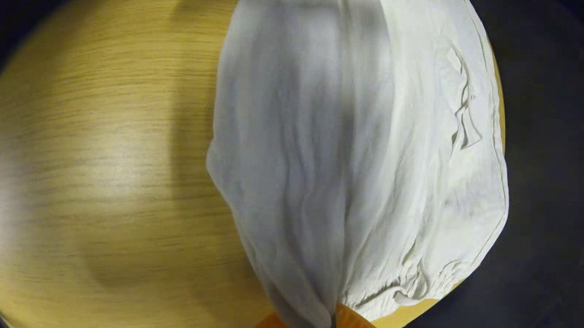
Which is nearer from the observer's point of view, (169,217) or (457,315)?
(169,217)

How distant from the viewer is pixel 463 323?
0.990 feet

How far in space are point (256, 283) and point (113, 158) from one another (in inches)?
4.02

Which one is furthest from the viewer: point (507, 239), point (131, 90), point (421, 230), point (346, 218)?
point (507, 239)

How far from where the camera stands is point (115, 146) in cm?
7.9

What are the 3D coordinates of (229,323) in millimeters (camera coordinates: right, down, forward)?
(-40, 103, 102)

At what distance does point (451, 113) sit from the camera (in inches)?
6.95

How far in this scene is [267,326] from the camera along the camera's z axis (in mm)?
83

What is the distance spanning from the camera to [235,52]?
91 millimetres

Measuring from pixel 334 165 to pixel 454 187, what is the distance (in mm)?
148

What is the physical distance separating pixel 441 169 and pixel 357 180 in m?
0.101

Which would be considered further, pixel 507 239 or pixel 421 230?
pixel 507 239

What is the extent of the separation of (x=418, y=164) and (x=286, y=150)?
93mm

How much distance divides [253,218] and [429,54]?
7.77 inches

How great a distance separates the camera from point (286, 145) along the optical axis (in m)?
0.098

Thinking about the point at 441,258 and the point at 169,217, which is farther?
the point at 441,258

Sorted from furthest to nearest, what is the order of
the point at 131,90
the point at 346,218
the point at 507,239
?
the point at 507,239, the point at 346,218, the point at 131,90

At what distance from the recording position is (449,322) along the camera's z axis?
1.094 feet

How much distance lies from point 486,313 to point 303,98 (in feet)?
1.917

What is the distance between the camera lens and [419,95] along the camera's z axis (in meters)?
0.143

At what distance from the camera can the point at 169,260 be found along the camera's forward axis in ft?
0.297

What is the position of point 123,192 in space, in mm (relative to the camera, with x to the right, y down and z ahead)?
(-73, 10, 82)

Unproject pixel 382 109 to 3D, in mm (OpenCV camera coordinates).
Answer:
(49, -36, 120)
